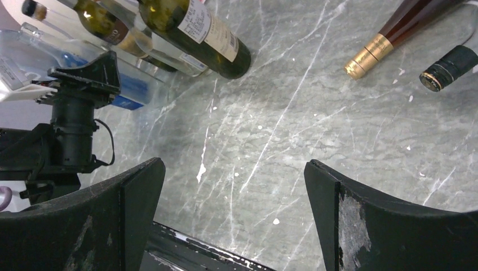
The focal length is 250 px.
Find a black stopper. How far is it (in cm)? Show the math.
Location: (459, 61)
Edges: (441, 58), (456, 79)
Apparent size = √((456 - 441)² + (79 - 58)²) = 26 px
Physical size ≈ 2.8 cm
Depth = focal length · physical size / apparent size = 250 · 2.8 / 26 = 26.9 cm
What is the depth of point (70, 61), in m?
0.46
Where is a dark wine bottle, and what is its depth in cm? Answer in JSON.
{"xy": [417, 12], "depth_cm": 30.2}
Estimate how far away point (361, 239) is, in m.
0.08
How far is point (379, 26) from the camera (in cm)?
36.2
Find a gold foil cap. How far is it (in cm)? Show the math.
Location: (379, 47)
Edges: (361, 49), (374, 64)
Apparent size = √((374 - 361)² + (64 - 49)²) = 20 px
Physical size ≈ 2.7 cm
Depth = focal length · physical size / apparent size = 250 · 2.7 / 20 = 33.8 cm
